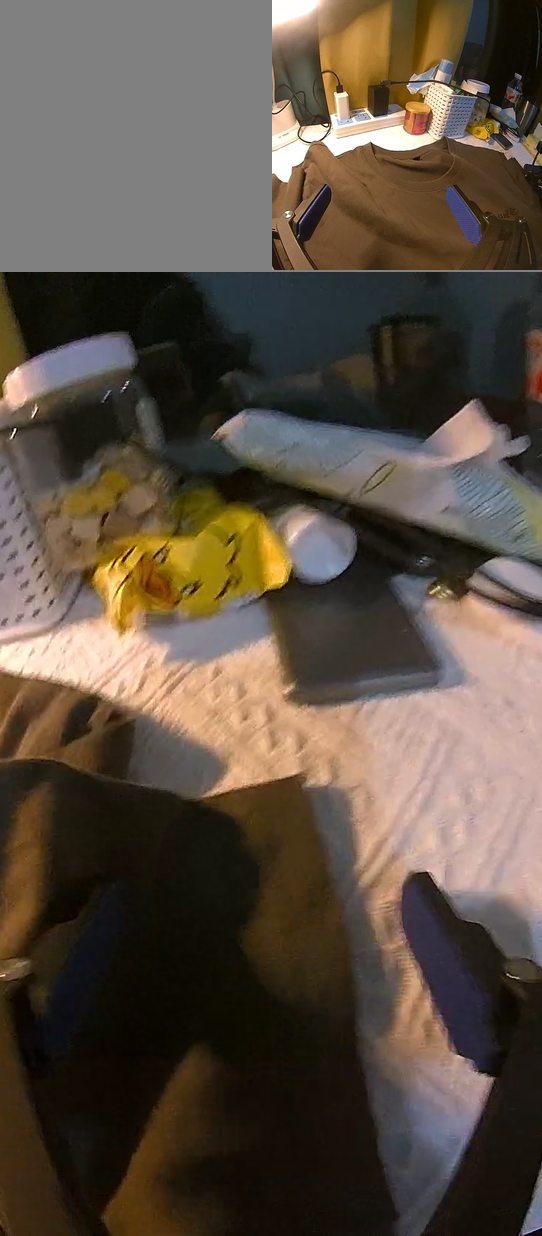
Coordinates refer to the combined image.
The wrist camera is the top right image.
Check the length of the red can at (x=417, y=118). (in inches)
Approx. 3.1 in.
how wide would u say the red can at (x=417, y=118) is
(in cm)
Approx. 5.3 cm.
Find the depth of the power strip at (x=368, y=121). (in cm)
Approx. 29.5 cm.
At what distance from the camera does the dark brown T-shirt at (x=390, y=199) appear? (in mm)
Approx. 183 mm.
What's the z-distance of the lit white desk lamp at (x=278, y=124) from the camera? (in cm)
Approx. 24.0 cm.
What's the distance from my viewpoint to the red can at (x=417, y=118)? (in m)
Approx. 0.287 m.
